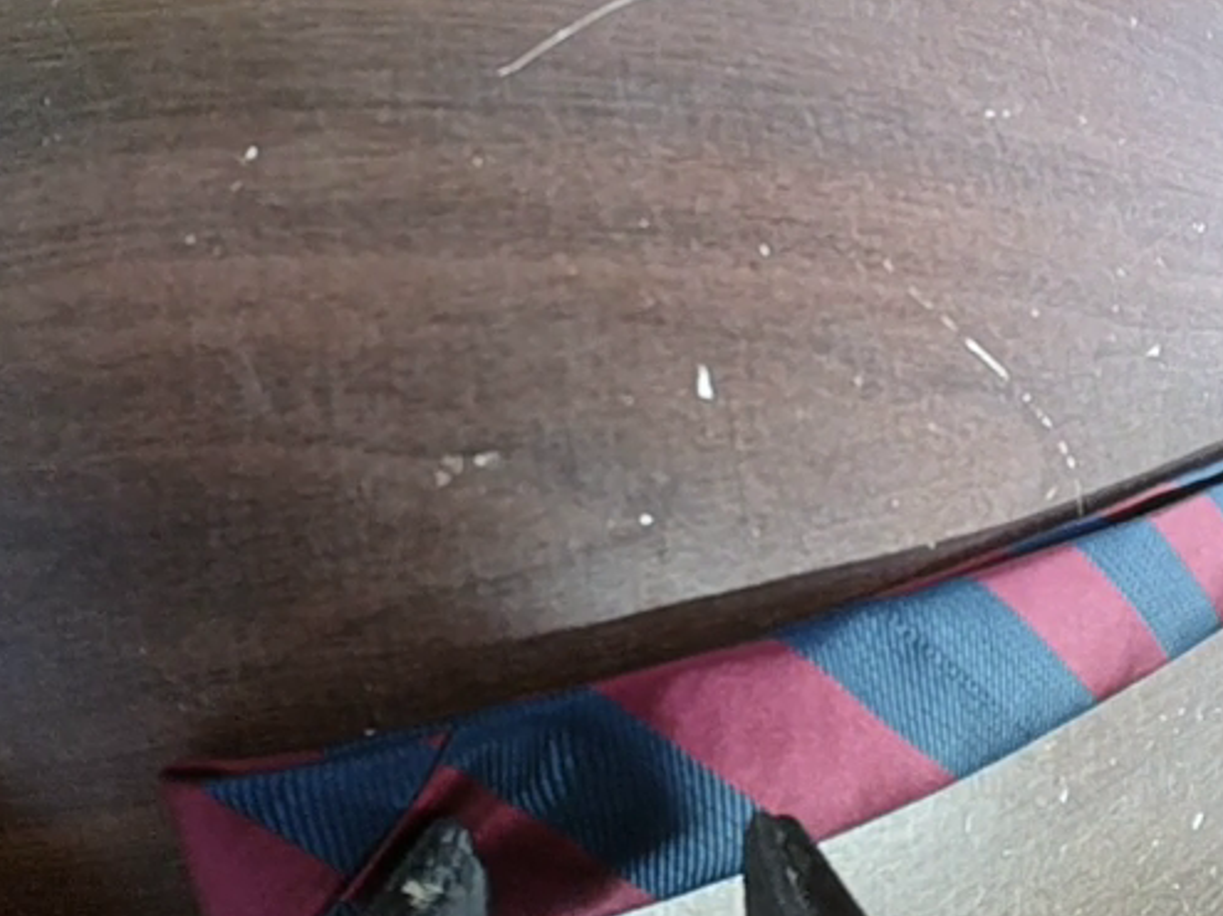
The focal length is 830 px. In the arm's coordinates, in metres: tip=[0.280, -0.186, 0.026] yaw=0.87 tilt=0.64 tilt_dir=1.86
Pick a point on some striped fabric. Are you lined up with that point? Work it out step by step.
Striped fabric: pixel (607, 798)
Spot straight below the gripper: (572, 811)
Error right in the image ≈ 0.005 m
Error up in the image ≈ 0.002 m
Image right, in the arm's axes = (cos(yaw), sin(yaw)) = (cos(0.87), sin(0.87)) = (0.645, 0.764)
Image up, in the arm's axes = (-sin(yaw), cos(yaw)) = (-0.764, 0.645)
Move = error right × image right + error up × image up = 0.005 × (0.645, 0.764) + 0.002 × (-0.764, 0.645) = (0.002, 0.005) m
Goal = tip + move = (0.280, -0.186) + (0.002, 0.005) = (0.282, -0.181) m
Length of the move = √(0.002² + 0.005²) = 0.005 m
Lined up (within 0.02 m)? 0.005 < 0.02, so yes
